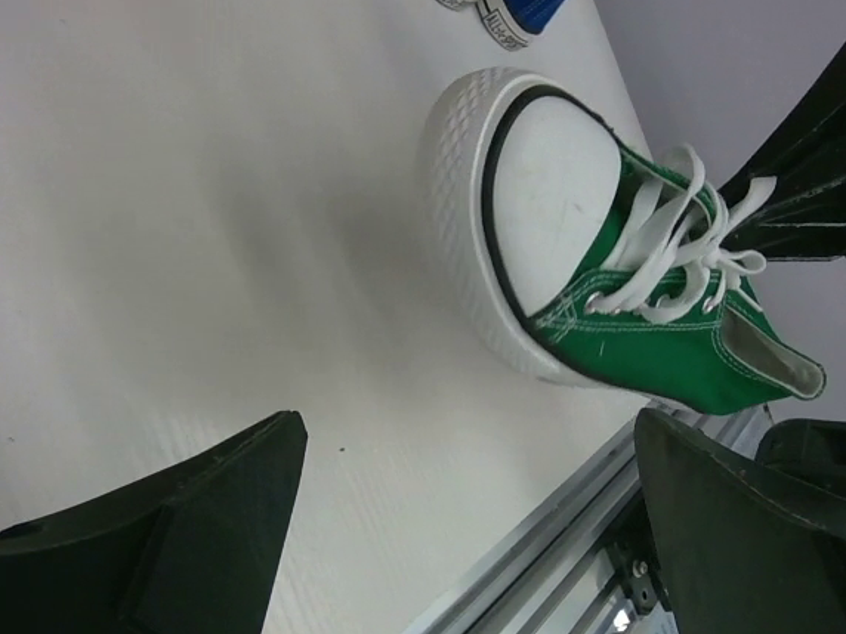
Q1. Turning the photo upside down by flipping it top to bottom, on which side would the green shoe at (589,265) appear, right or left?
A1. right

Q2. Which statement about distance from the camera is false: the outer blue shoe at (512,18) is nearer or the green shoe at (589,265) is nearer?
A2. the outer blue shoe is nearer

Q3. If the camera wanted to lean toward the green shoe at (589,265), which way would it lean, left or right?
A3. right

